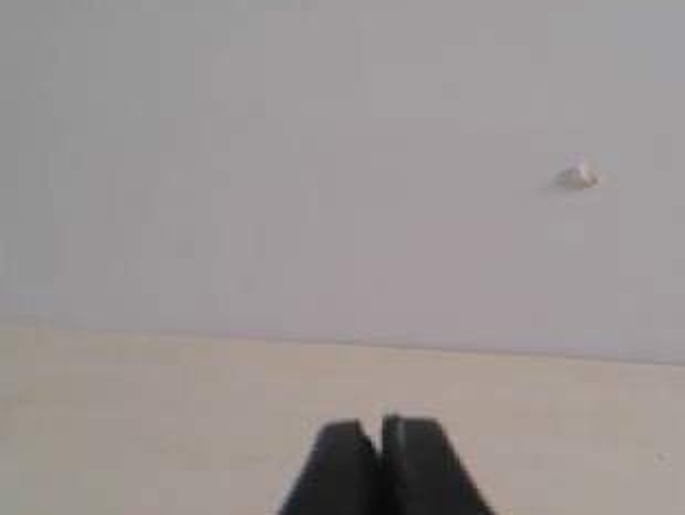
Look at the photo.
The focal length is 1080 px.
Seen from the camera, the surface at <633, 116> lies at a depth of 63.4 centimeters.
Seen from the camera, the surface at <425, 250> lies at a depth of 68.0 centimeters.
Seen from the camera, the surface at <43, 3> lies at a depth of 61.0 centimeters.
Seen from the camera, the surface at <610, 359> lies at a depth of 71.6 centimeters.
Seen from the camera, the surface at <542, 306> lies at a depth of 69.7 centimeters.
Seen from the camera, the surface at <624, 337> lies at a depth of 70.7 centimeters.
